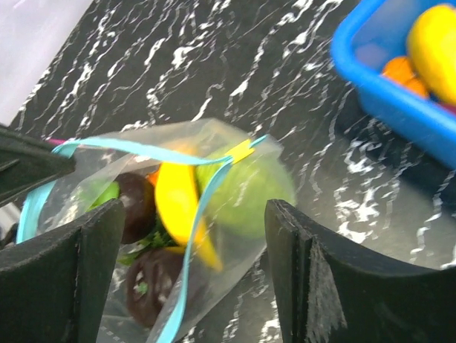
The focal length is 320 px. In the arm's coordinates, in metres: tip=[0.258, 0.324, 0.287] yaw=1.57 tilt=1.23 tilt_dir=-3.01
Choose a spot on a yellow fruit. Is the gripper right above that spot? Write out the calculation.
Yellow fruit: at (450, 50)
Spot straight below the gripper: (280, 249)
Error right in the picture ≈ 0.200 m
Error up in the picture ≈ 0.186 m
Picture right, in the arm's axes = (cos(yaw), sin(yaw)) = (cos(1.57), sin(1.57)) = (0.001, 1.000)
Picture up, in the arm's axes = (-sin(yaw), cos(yaw)) = (-1.000, 0.001)
Move = error right × picture right + error up × picture up = 0.200 × (0.001, 1.000) + 0.186 × (-1.000, 0.001) = (-0.186, 0.200) m
Goal = tip + move = (0.258, 0.324) + (-0.186, 0.200) = (0.072, 0.524) m
Distance to move = √((-0.186)² + 0.200²) = 0.273 m
Lined up (within 0.02 m)? 0.273 ≥ 0.02, so no
